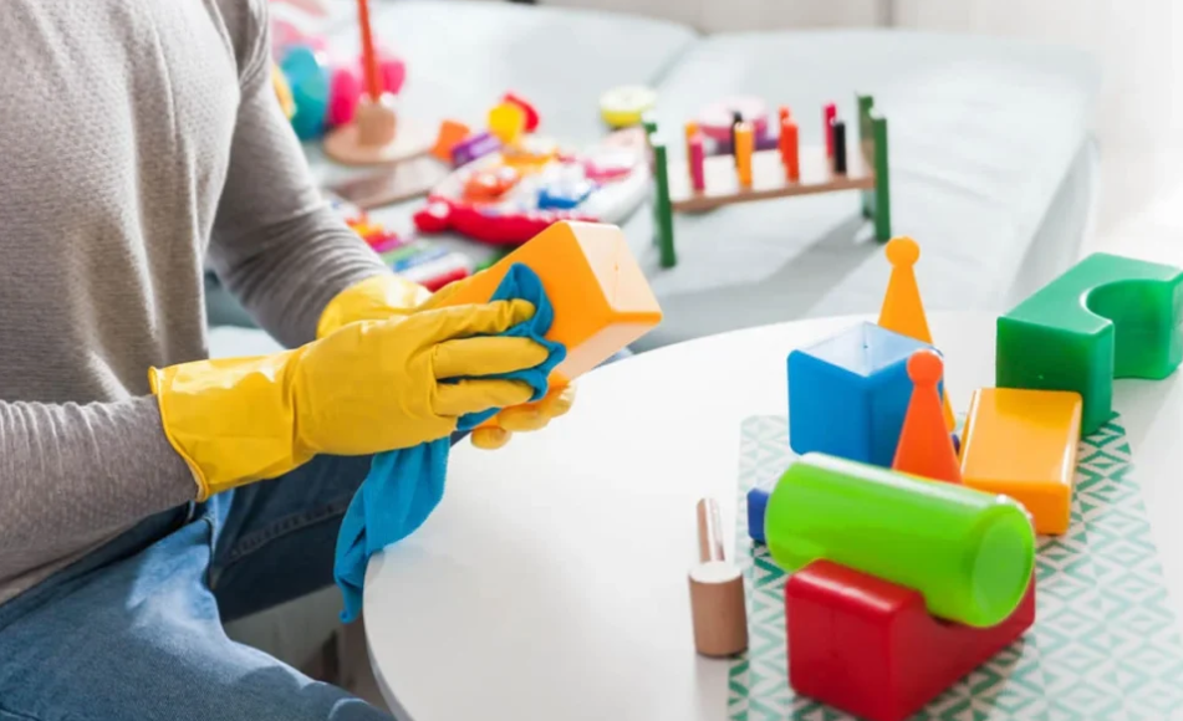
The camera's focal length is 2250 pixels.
Q1. Taking 90 cm as the threshold, is the blue microfiber cloth beyond it from the camera? (yes/no)
A1. Yes.

Q2. In this photo, does the orange rectangular block at (581, 291) lie less than 300 cm from the point the shot was taken from? (yes/no)
A2. Yes.

Q3. does the camera sit more than 100 cm from the wooden peg toy at (771, 164)
(yes/no)
A3. Yes.

Q4. What's nearer the camera in this picture, the yellow rubber glove at (343, 390) or the spot at (800, 254)? Tell me briefly.
A4. The yellow rubber glove at (343, 390) is in front.

Q5. Which of the spot at (1074, 337) and the green cylinder block at (906, 533) is at the front, depth-wise? Tell me briefly.
A5. Pretty sure it's the green cylinder block at (906, 533).

